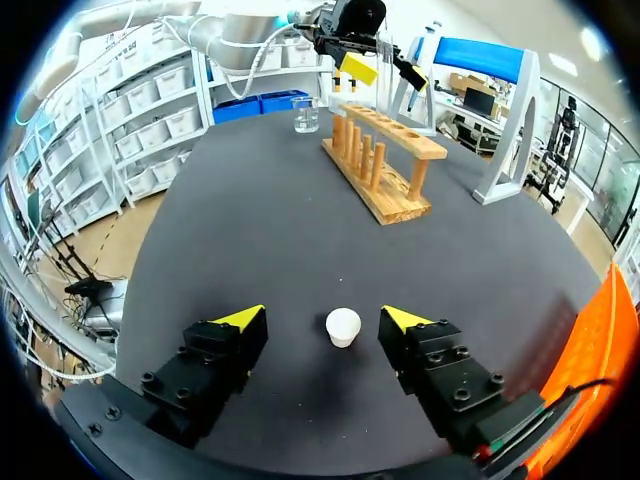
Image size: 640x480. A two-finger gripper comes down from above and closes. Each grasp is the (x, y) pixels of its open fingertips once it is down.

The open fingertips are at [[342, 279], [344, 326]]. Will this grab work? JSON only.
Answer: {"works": false, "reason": "finger_hits_object"}

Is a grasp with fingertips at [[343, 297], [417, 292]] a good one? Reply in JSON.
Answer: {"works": false, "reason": "misses"}

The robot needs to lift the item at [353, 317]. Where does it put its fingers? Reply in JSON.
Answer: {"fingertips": [[311, 328], [372, 337]]}

